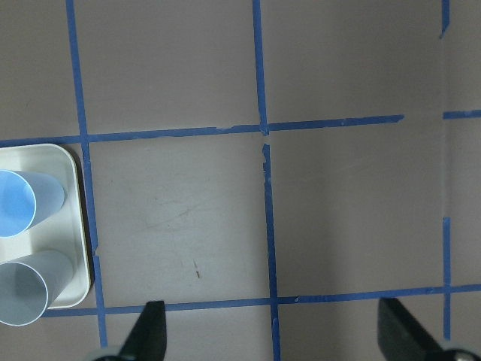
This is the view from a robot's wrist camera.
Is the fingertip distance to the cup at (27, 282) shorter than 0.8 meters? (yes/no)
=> Yes
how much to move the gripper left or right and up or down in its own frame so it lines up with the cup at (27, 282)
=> Left: 0.295 meters and down: 0.106 meters
